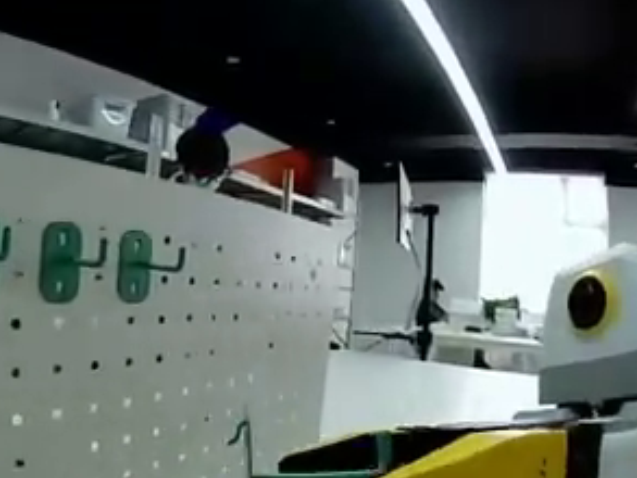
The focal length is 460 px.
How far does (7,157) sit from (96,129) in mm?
2544

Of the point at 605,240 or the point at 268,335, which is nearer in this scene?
the point at 268,335

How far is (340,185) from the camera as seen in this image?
16.374 ft

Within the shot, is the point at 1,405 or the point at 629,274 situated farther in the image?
the point at 1,405

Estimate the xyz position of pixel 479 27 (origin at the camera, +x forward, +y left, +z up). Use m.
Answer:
(2.985, -1.222, 1.560)

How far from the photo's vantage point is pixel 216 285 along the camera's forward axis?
0.329 meters

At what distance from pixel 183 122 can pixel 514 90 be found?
289.7cm

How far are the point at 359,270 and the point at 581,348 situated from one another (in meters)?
5.377

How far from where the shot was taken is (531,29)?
2.897 m

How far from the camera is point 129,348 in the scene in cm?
25.7

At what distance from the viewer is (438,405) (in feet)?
3.971

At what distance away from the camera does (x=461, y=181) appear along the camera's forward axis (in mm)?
5703

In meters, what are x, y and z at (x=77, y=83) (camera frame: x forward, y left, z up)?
(2.735, 1.594, 1.129)

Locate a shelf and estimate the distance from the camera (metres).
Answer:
(25,127), 2.079 metres

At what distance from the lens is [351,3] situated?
278.0cm

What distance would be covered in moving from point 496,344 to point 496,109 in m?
2.379

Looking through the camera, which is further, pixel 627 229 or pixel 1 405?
pixel 627 229

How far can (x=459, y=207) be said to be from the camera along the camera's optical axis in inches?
221.97
